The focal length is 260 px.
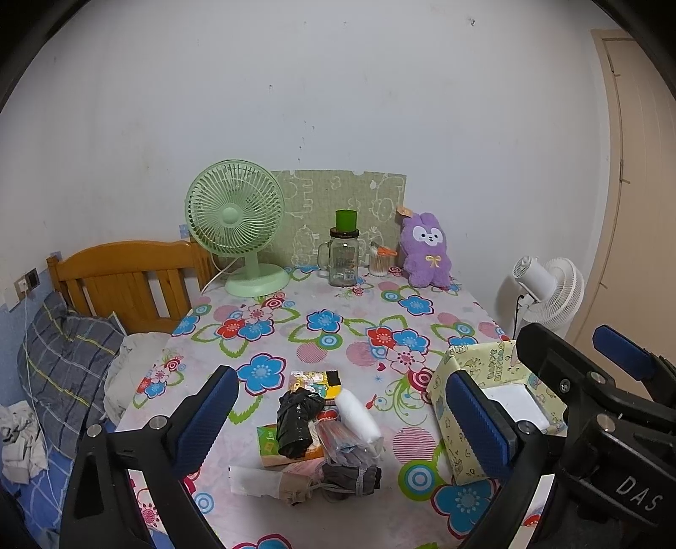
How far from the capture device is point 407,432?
30.0 cm

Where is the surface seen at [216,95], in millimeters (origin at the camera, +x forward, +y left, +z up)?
(506, 348, 562)

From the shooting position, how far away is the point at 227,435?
28.4 cm

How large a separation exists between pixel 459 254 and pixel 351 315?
1.594ft

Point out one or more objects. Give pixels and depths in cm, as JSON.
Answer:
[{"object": "orange-green packet", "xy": [270, 443], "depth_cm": 25.3}]

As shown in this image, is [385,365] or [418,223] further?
[418,223]

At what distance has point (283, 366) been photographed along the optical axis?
408 mm

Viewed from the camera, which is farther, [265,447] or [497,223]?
[497,223]

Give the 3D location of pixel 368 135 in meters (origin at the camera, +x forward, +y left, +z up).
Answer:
(0.615, -0.075, 0.437)

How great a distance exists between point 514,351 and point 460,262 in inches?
22.16

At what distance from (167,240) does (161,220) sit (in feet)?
0.232

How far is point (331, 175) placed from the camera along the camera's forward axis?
66.5 cm

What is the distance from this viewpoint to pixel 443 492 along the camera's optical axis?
0.218m

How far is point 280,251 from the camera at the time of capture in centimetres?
75.6

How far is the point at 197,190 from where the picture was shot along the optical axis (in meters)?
0.441

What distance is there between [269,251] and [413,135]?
21.45 inches

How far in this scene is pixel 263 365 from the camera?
1.334ft

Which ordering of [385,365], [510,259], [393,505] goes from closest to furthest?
[393,505]
[385,365]
[510,259]
